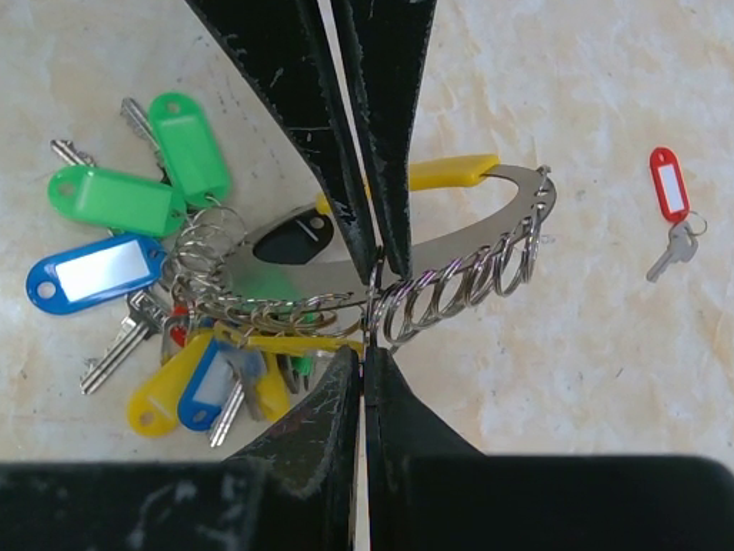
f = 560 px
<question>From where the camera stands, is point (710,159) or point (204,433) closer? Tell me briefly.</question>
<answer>Point (204,433), by the look of it.</answer>
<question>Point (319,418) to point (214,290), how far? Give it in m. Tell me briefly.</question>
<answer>Straight line: 0.124 m.</answer>
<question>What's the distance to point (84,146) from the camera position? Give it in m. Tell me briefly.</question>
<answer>Somewhere near 0.217 m.</answer>
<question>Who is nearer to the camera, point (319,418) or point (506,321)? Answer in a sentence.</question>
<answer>That's point (319,418).</answer>
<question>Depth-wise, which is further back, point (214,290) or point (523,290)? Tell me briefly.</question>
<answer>Point (523,290), I'd say.</answer>
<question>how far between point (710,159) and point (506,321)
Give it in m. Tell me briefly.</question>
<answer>Around 0.207 m, point to point.</answer>
